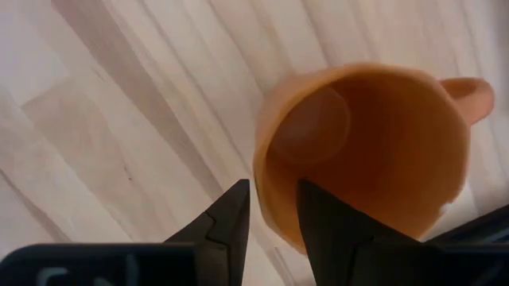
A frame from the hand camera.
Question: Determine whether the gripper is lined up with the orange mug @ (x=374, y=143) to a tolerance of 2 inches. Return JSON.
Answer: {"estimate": false}

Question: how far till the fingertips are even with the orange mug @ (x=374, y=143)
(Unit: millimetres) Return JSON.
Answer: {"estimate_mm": 57}

